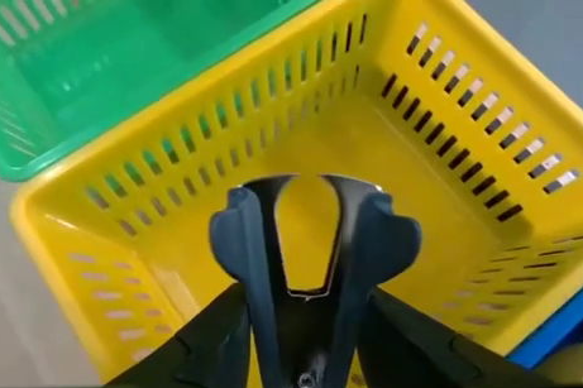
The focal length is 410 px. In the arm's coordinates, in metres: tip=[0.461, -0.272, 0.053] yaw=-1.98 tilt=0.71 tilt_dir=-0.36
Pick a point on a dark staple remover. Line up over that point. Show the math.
Dark staple remover: pixel (305, 334)
Spot straight below the gripper: (308, 296)
Error right in the image ≈ -0.001 m
Error up in the image ≈ -0.010 m
Image right, in the arm's axes = (cos(yaw), sin(yaw)) = (cos(-1.98), sin(-1.98)) = (-0.398, -0.917)
Image up, in the arm's axes = (-sin(yaw), cos(yaw)) = (0.917, -0.398)
Move = error right · image right + error up · image up = -0.001 · (-0.398, -0.917) + (-0.010) · (0.917, -0.398) = (-0.009, 0.005) m
New position = tip + move = (0.461, -0.272) + (-0.009, 0.005) = (0.452, -0.267) m
Distance to move = √((-0.009)² + 0.005²) = 0.010 m
Already lined up (within 0.02 m)? 0.010 < 0.02, so yes
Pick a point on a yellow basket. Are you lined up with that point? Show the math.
Yellow basket: pixel (490, 201)
Spot straight below the gripper: (308, 296)
Error right in the image ≈ 0.075 m
Error up in the image ≈ 0.046 m
Image right, in the arm's axes = (cos(yaw), sin(yaw)) = (cos(-1.98), sin(-1.98)) = (-0.398, -0.917)
Image up, in the arm's axes = (-sin(yaw), cos(yaw)) = (0.917, -0.398)
Move = error right · image right + error up · image up = 0.075 · (-0.398, -0.917) + 0.046 · (0.917, -0.398) = (0.012, -0.087) m
New position = tip + move = (0.461, -0.272) + (0.012, -0.087) = (0.473, -0.359) m
Distance to move = √(0.012² + (-0.087)²) = 0.088 m
Lined up (within 0.02 m)? 0.088 ≥ 0.02, so no
